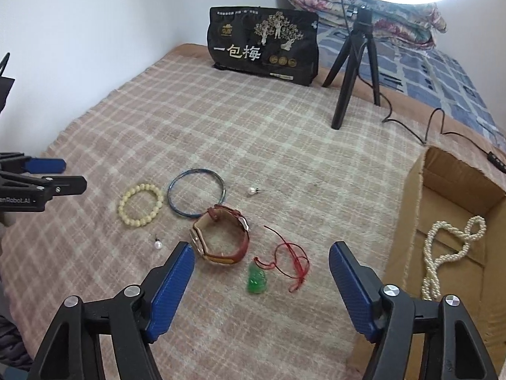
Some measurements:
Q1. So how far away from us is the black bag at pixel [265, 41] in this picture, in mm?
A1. The depth is 382 mm.

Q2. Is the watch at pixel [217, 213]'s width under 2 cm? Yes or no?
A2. No

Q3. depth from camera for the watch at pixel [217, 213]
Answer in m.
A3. It's roughly 0.231 m from the lens.

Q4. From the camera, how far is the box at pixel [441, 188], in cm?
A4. The depth is 24.0 cm.

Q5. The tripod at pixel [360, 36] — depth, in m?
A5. Estimated at 0.269 m.

